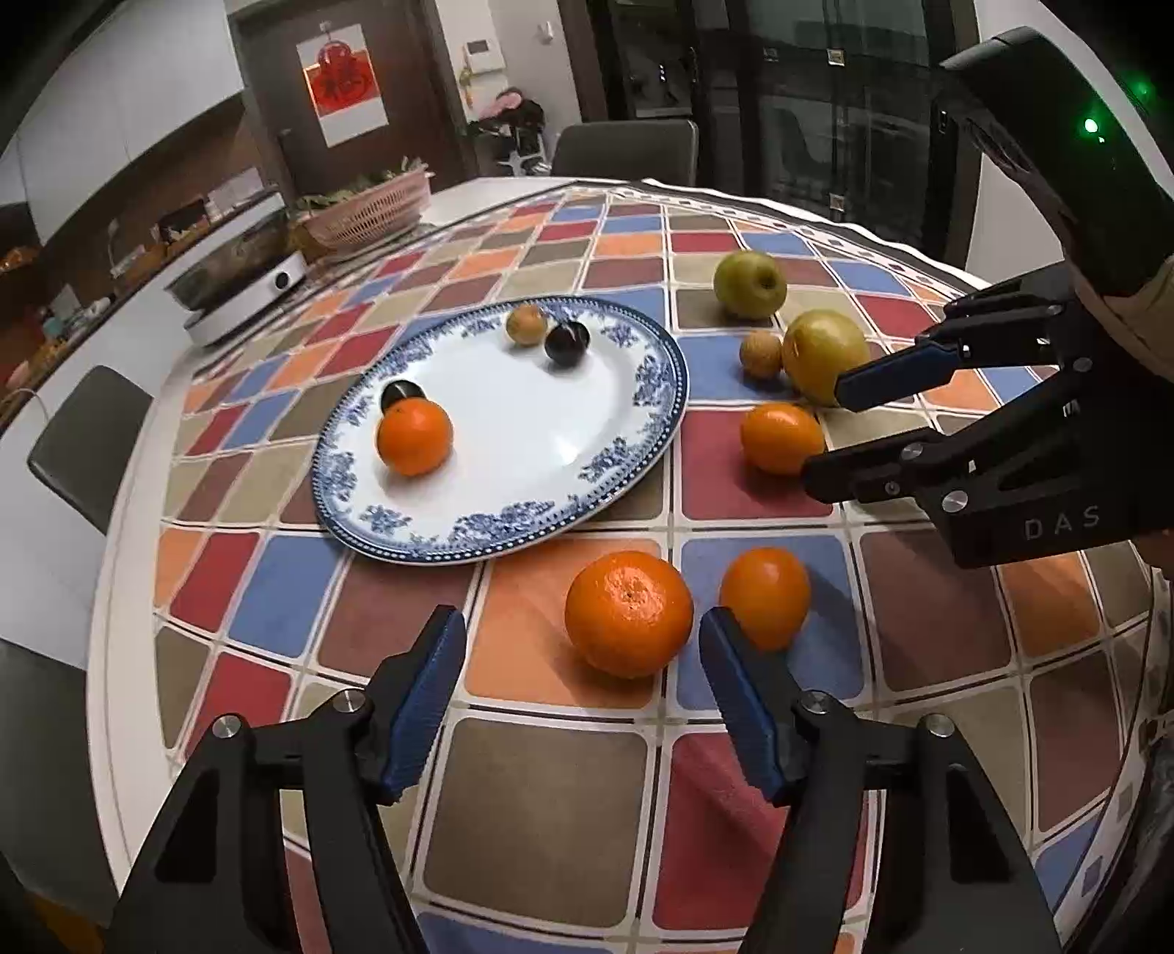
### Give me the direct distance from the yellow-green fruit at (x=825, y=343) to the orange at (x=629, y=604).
about 0.154 m

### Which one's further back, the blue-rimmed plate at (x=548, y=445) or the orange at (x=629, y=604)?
the blue-rimmed plate

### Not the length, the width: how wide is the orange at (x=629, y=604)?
about 0.039 m

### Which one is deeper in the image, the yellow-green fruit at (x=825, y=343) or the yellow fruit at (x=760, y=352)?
the yellow fruit

